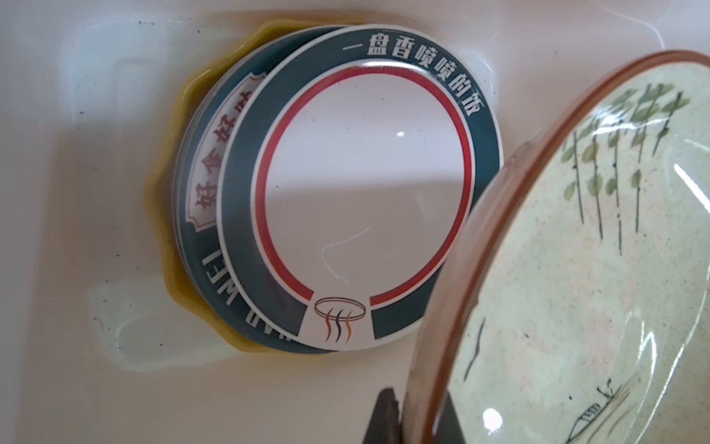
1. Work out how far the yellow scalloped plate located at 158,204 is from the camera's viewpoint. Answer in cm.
20.7 cm
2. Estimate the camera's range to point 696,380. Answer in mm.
150 mm
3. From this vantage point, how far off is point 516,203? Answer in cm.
7.3 cm
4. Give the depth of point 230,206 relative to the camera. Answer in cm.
20.1 cm
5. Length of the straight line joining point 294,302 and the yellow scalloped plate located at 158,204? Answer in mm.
82 mm
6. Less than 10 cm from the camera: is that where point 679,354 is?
No
